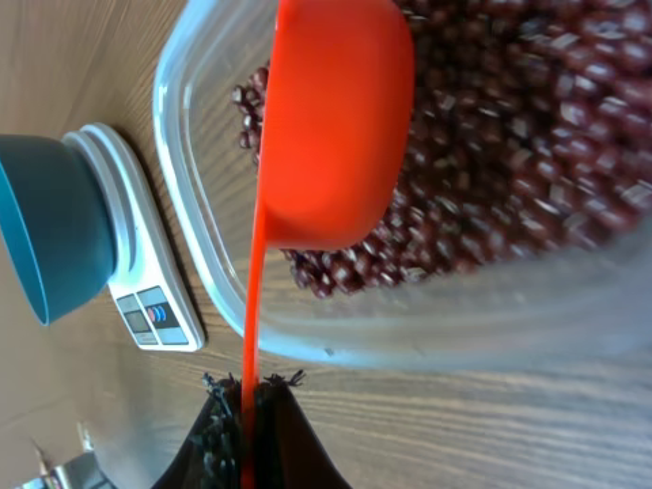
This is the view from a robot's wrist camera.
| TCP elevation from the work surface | 11 centimetres |
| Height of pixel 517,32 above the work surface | 2 centimetres |
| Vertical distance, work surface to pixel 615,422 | 0 centimetres |
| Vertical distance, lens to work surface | 15 centimetres |
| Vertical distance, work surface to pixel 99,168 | 4 centimetres |
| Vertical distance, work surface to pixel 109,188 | 4 centimetres |
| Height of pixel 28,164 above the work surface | 9 centimetres |
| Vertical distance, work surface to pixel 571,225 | 4 centimetres |
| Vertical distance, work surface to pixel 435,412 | 0 centimetres |
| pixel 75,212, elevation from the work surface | 7 centimetres |
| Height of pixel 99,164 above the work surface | 4 centimetres |
